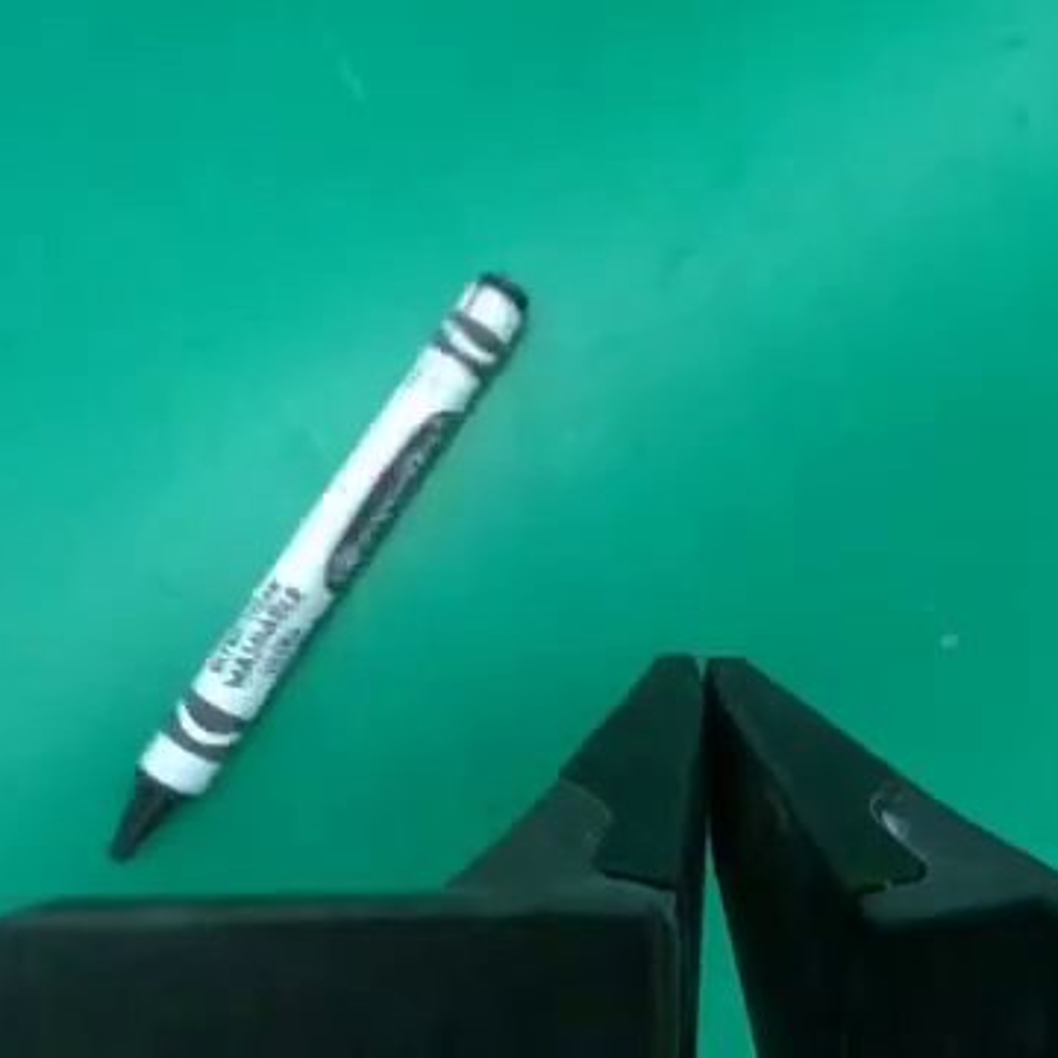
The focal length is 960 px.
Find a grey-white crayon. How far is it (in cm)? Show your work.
Position in the image: (327, 565)
Opposite edges: (115, 858), (513, 287)
Size in the image = sqrt((513 - 115)^2 + (858 - 287)^2) = 696 px
Actual size ≈ 9.4 cm
Depth = focal length * actual size / size in the image = 960 * 9.4 / 696 = 13.0 cm
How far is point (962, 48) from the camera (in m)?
0.155
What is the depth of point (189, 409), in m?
0.133
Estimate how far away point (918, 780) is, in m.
0.147
